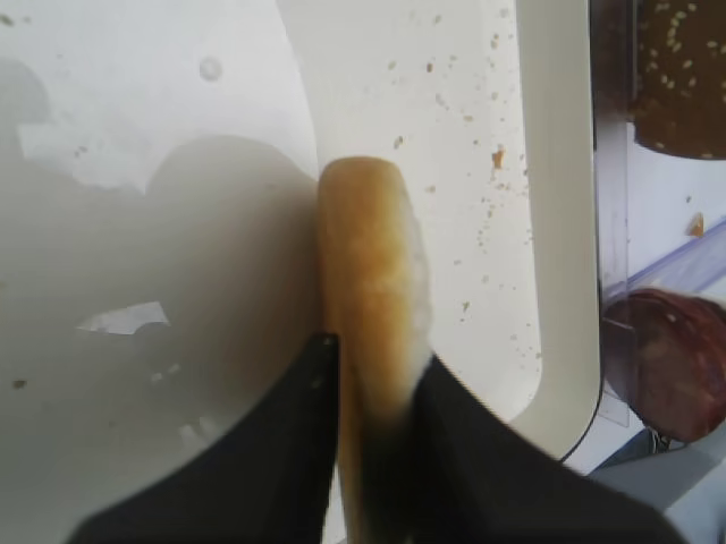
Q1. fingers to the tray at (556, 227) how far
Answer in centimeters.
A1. About 13.0 cm

